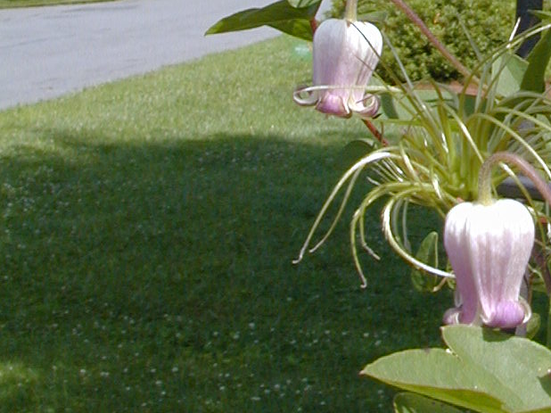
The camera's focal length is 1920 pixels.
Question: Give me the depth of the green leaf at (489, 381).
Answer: 39.6 centimetres.

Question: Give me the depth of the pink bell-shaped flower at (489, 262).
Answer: 42.8 centimetres.

